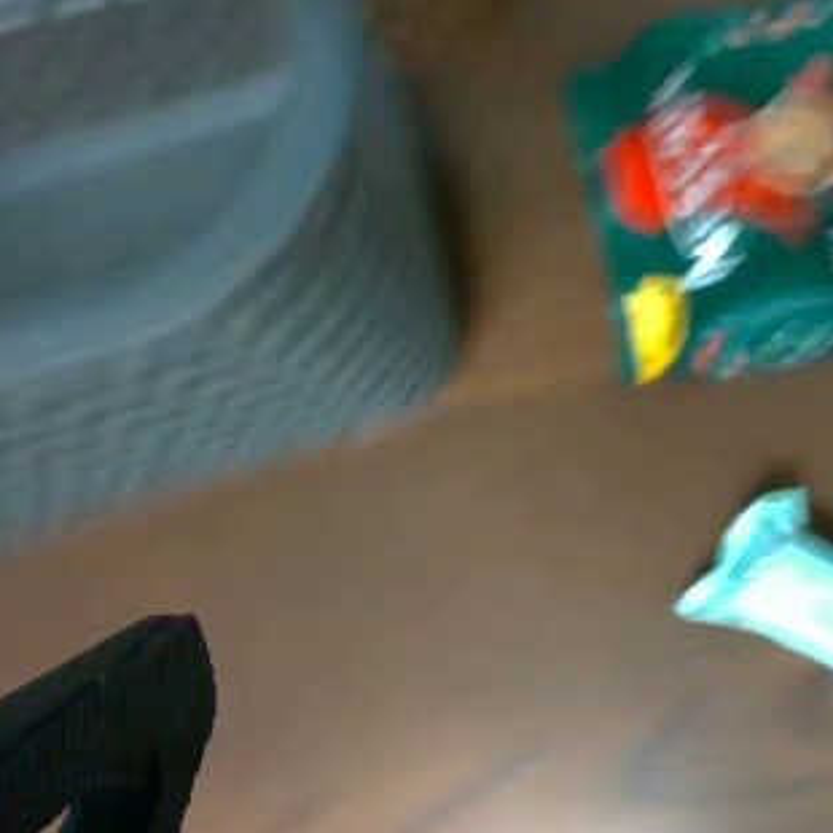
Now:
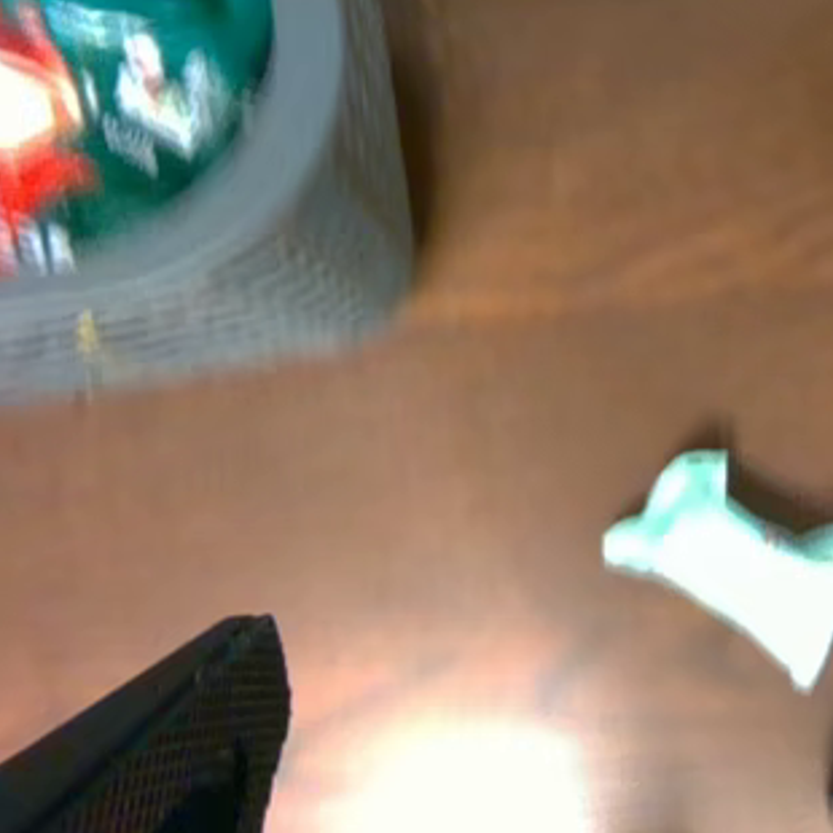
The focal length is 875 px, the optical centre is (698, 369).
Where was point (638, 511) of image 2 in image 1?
[715, 561]
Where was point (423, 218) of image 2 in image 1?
[465, 300]
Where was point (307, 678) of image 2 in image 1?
[392, 782]
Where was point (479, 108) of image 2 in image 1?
[509, 189]
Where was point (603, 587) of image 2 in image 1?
[689, 648]
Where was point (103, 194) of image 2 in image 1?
hidden
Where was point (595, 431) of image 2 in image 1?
[659, 488]
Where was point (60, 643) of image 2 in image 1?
hidden
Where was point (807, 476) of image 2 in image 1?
out of view
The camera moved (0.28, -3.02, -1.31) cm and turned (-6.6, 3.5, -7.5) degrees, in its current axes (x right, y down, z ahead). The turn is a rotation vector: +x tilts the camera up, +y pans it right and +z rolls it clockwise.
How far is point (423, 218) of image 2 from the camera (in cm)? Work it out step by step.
Match in image 1: (465, 300)
Lens distortion: small
Without the rotation = (465, 300) rotated by (6.6, -3.5, 7.5) degrees = (420, 160)
Shift in y = 160 - 218 = -58 px
Pixels from centre = 160 - 369 = -209 px
Depth = (focal length * move down - pixels from centre * move ahead) / shift = (875 * (-3.02) - (-209) * (-1.31)) / (-58) = (-2642.5 - 273.79) / (-58) = -2916.29 / (-58) = 50.3 cm
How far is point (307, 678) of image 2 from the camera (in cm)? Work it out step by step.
Match in image 1: (392, 782)
Lens distortion: small
Without the rotation = (392, 782) rotated by (6.6, -3.5, 7.5) degrees = (301, 628)
Shift in y = 628 - 678 = -50 px
Pixels from centre = 628 - 369 = 259 px
Depth = (focal length * move down - pixels from centre * move ahead) / shift = (875 * (-3.02) - 259 * (-1.31)) / (-50) = (-2642.5 - (-339.29)) / (-50) = -2303.21 / (-50) = 46.1 cm
